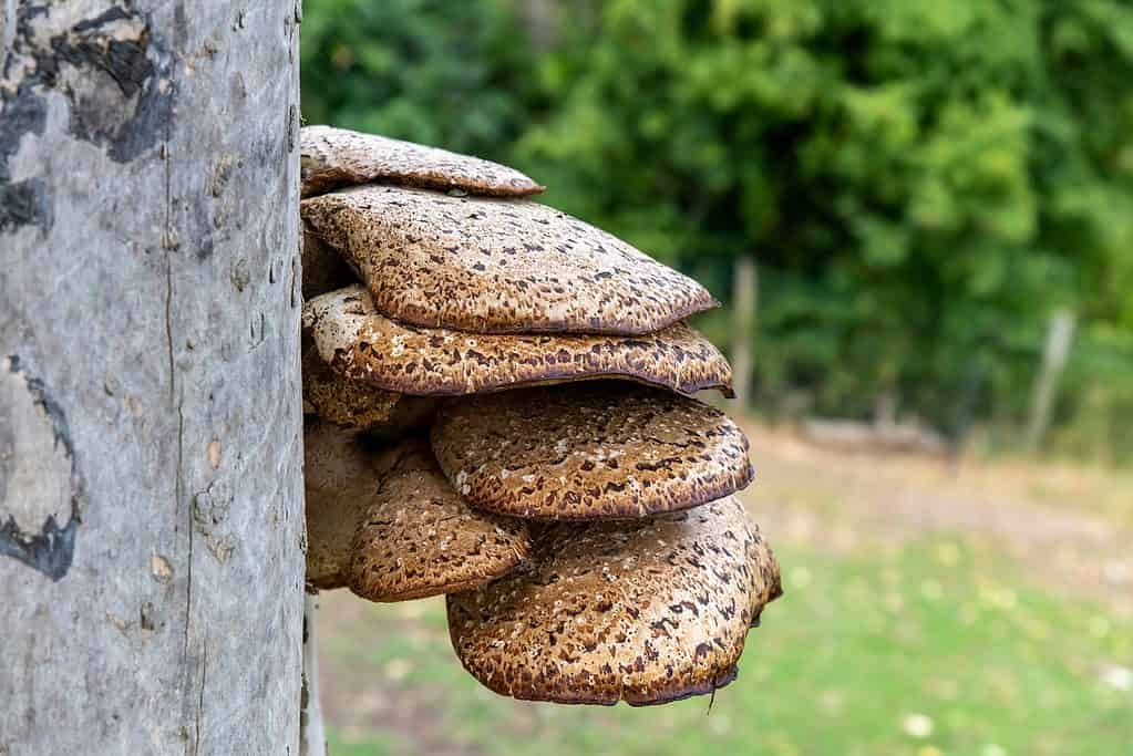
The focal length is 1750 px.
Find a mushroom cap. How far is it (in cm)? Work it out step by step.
Pixel: (500, 353)
Edge pixels: (312, 340), (731, 370)
Span in pixels = √((731 - 312)² + (370 - 340)²) = 420 px
Real span ≈ 23.2 cm
Depth = focal length · real span / span in pixels = 1750 · 23.2 / 420 = 96.7 cm
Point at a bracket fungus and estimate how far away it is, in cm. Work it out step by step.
Pixel: (518, 431)
Edge pixels: (318, 127), (690, 693)
Span in pixels = √((690 - 318)² + (693 - 127)²) = 677 px
Real span ≈ 39.4 cm
Depth = focal length · real span / span in pixels = 1750 · 39.4 / 677 = 101.8 cm
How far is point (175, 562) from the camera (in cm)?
87.5
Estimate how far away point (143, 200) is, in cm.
83.6
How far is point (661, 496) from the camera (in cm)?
98.3
